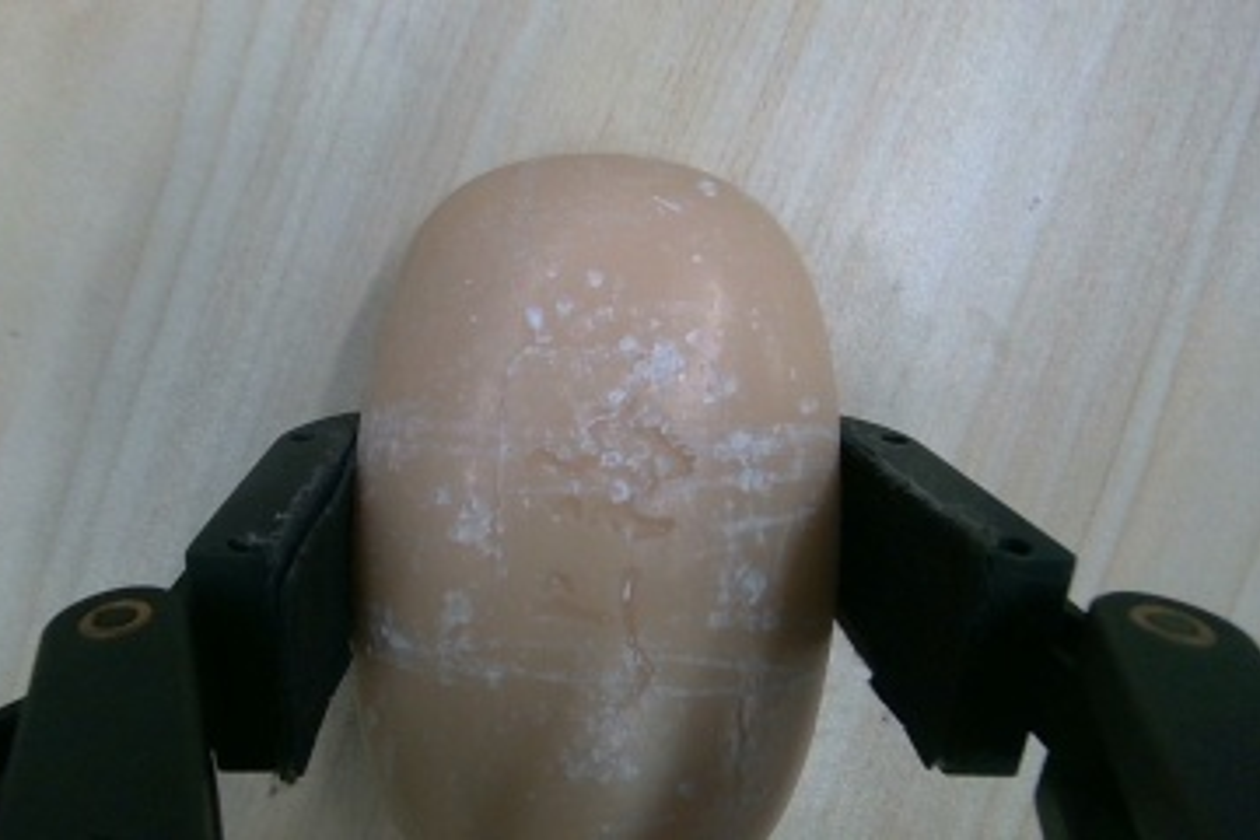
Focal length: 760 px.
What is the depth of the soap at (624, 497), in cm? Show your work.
Real span ≈ 5.1 cm
Edge pixels: (358, 497), (834, 497)
Apparent span = 834 − 358 = 476 px
Distance from the camera = focal length × real span ÷ apparent span = 760 × 5.1 ÷ 476 = 8.1 cm
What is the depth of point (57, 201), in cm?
10.9
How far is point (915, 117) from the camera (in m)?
0.110
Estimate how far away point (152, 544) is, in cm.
11.0
